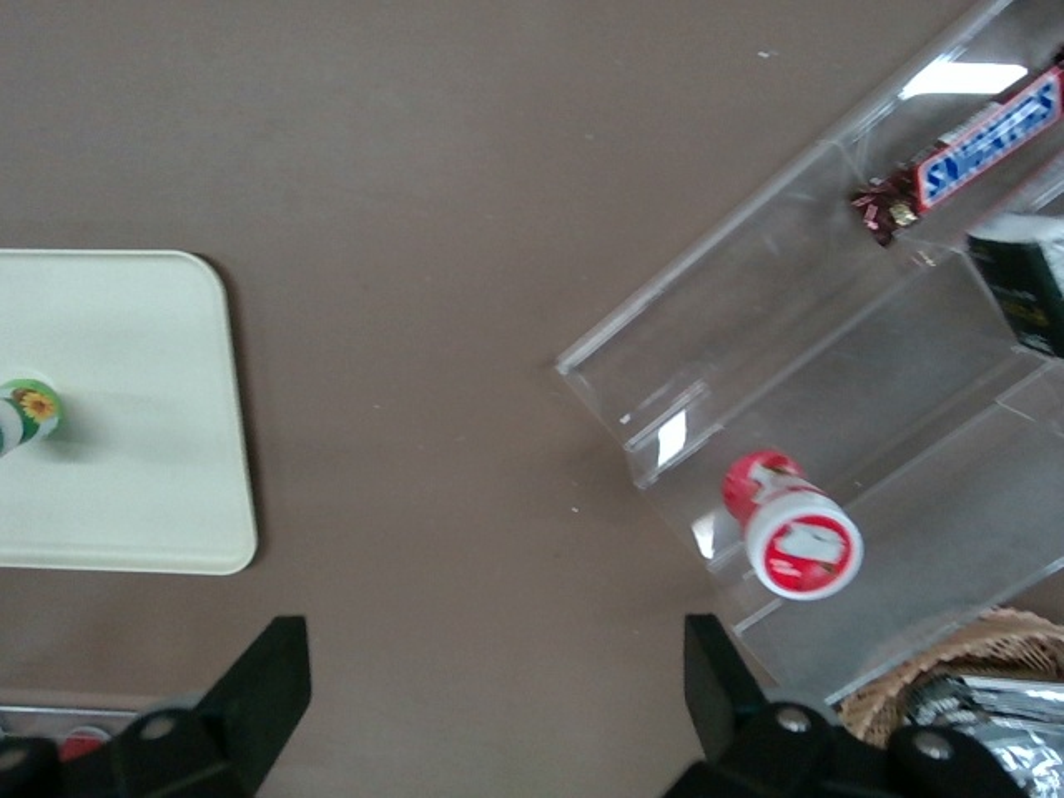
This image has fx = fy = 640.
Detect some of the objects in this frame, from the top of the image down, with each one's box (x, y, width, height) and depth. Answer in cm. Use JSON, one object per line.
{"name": "clear acrylic tray", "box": [559, 0, 505, 700], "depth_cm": 46.6}
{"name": "chocolate bar", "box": [851, 47, 213, 199], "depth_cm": 39.8}
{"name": "white tray", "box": [0, 249, 256, 326], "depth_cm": 52.3}
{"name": "green white bottle", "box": [0, 379, 63, 77], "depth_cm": 48.6}
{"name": "red white bottle", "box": [722, 451, 141, 149], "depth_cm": 32.3}
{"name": "woven basket", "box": [840, 608, 224, 140], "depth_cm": 48.5}
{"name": "silver foil package", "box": [906, 677, 158, 121], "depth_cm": 44.9}

